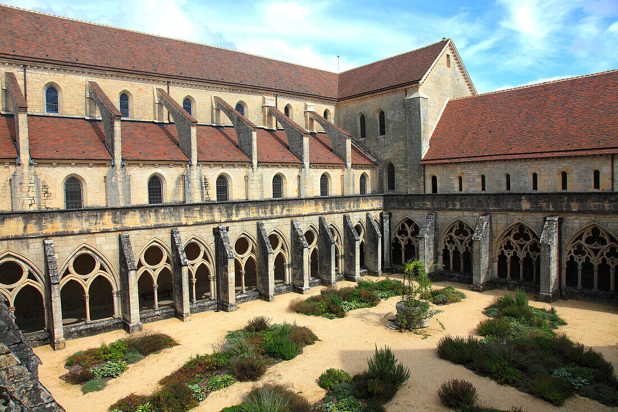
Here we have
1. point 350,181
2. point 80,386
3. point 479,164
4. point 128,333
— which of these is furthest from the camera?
point 350,181

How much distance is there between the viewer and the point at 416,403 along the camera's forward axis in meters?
11.7

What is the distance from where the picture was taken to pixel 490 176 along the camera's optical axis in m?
26.8

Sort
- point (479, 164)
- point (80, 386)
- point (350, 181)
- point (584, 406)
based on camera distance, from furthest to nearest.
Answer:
point (350, 181) → point (479, 164) → point (80, 386) → point (584, 406)

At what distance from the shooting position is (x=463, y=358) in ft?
46.3

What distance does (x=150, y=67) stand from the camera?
28.9 meters

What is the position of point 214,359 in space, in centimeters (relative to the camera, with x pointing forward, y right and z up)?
(1445, -334, -541)

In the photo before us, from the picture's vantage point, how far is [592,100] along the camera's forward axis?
24969mm

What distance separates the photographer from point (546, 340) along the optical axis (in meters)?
15.0

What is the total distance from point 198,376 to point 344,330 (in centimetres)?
669

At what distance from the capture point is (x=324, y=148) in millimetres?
33656

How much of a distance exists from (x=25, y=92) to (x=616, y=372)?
31452mm

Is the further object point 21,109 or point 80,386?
point 21,109

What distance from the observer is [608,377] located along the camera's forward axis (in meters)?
12.4

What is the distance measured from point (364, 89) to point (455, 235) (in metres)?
16.4

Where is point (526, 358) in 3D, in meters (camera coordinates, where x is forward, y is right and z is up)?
(13.74, 7.30, -5.13)

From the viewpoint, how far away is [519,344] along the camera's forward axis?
14672 mm

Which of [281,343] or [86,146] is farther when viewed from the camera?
[86,146]

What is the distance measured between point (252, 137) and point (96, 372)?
56.1 feet

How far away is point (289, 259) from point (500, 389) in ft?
47.2

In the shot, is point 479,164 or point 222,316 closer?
point 222,316

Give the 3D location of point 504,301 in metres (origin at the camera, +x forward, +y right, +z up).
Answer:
(19.53, 9.31, -4.55)

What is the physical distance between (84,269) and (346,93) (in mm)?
26584
